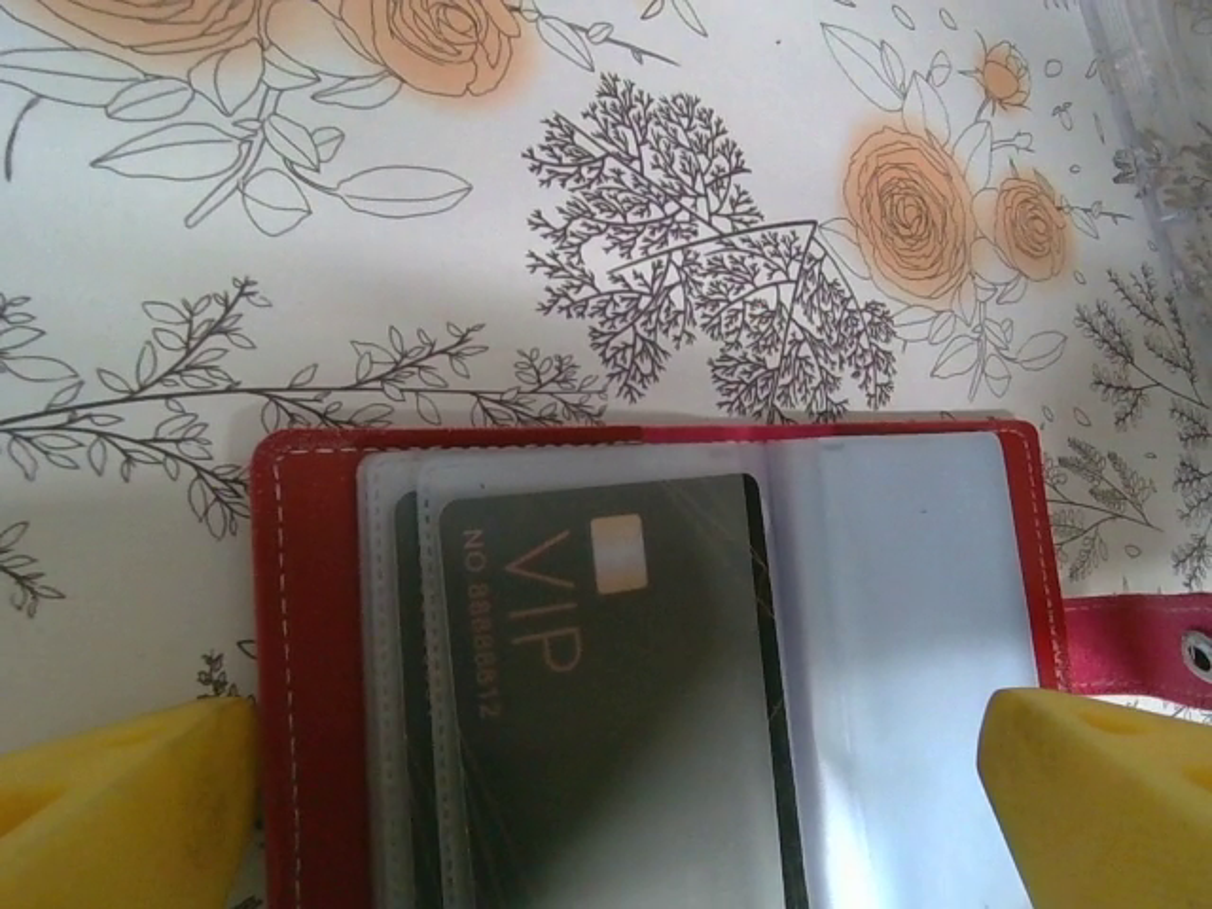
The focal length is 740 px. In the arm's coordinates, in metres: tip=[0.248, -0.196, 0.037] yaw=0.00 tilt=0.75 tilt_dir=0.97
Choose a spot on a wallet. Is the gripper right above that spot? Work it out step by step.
Wallet: pixel (595, 667)
Where the gripper would land: (588, 711)
Error right in the picture ≈ 0.002 m
Error up in the picture ≈ 0.005 m
Picture right, in the arm's axes = (cos(yaw), sin(yaw)) = (cos(0.00), sin(0.00)) = (1.000, 0.000)
Picture up, in the arm's axes = (-sin(yaw), cos(yaw)) = (0.000, 1.000)
Move = error right × picture right + error up × picture up = 0.002 × (1.000, 0.000) + 0.005 × (0.000, 1.000) = (0.002, 0.005) m
Goal = tip + move = (0.248, -0.196) + (0.002, 0.005) = (0.250, -0.191) m
Distance to move = √(0.002² + 0.005²) = 0.005 m
Lined up (within 0.02 m)? 0.005 < 0.02, so yes
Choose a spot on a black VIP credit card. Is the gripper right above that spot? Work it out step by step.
Black VIP credit card: pixel (595, 601)
Where the gripper would land: (588, 711)
Error right in the picture ≈ 0.002 m
Error up in the picture ≈ 0.015 m
Picture right, in the arm's axes = (cos(yaw), sin(yaw)) = (cos(0.00), sin(0.00)) = (1.000, 0.000)
Picture up, in the arm's axes = (-sin(yaw), cos(yaw)) = (0.000, 1.000)
Move = error right × picture right + error up × picture up = 0.002 × (1.000, 0.000) + 0.015 × (0.000, 1.000) = (0.002, 0.015) m
Goal = tip + move = (0.248, -0.196) + (0.002, 0.015) = (0.250, -0.181) m
Distance to move = √(0.002² + 0.015²) = 0.015 m
Lined up (within 0.02 m)? 0.015 < 0.02, so yes
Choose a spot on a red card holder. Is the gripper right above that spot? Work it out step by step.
Red card holder: pixel (1105, 644)
Where the gripper would land: (588, 711)
Error right in the picture ≈ 0.127 m
Error up in the picture ≈ 0.000 m
Picture right, in the arm's axes = (cos(yaw), sin(yaw)) = (cos(0.00), sin(0.00)) = (1.000, 0.000)
Picture up, in the arm's axes = (-sin(yaw), cos(yaw)) = (0.000, 1.000)
Move = error right × picture right + error up × picture up = 0.127 × (1.000, 0.000) + 0.000 × (0.000, 1.000) = (0.127, 0.000) m
Goal = tip + move = (0.248, -0.196) + (0.127, 0.000) = (0.375, -0.196) m
Distance to move = √(0.127² + 0.000²) = 0.127 m
Lined up (within 0.02 m)? 0.127 ≥ 0.02, so no
